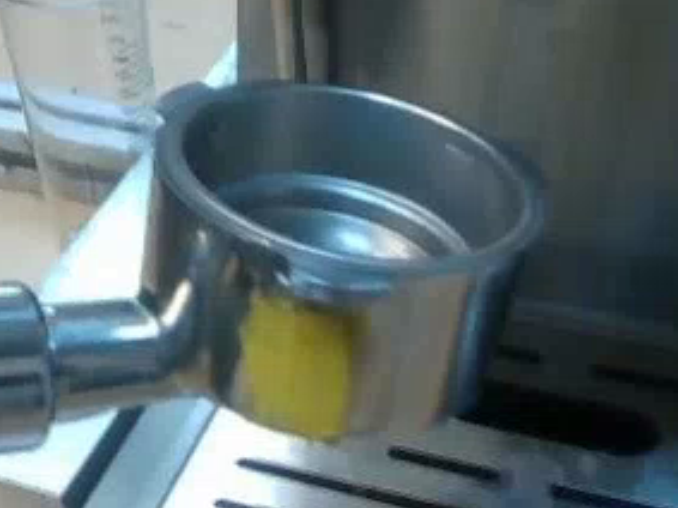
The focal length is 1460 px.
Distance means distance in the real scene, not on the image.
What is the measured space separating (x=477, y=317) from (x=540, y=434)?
0.179 meters

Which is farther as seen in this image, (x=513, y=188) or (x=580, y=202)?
(x=580, y=202)

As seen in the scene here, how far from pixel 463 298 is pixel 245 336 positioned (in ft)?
0.102

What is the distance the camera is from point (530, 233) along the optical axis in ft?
0.719

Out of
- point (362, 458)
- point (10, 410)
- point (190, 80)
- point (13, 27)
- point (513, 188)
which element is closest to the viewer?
point (10, 410)

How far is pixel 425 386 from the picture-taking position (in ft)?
0.703

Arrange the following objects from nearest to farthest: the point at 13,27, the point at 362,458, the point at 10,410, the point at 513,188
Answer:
1. the point at 10,410
2. the point at 513,188
3. the point at 362,458
4. the point at 13,27

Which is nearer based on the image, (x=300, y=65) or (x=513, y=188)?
(x=513, y=188)

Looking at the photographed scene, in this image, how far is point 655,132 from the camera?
38.1 cm

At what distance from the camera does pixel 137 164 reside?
1.649 ft

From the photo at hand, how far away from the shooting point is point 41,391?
20.9 cm

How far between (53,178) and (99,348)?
0.311 m

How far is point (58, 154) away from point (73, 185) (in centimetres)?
1.3

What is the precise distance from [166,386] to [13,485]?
0.179m

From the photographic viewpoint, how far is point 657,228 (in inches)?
15.58

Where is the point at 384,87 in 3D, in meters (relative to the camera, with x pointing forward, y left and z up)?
(0.397, -0.012, 0.044)

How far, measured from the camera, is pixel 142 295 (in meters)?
0.224

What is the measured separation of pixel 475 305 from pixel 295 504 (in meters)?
0.166

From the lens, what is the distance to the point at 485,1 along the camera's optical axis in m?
0.374

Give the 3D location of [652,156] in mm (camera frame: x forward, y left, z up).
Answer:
(385, -78, 24)

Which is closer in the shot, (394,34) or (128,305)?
(128,305)

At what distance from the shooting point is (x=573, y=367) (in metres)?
0.403

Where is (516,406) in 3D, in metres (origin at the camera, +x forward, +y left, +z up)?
(0.394, -0.047, -0.041)
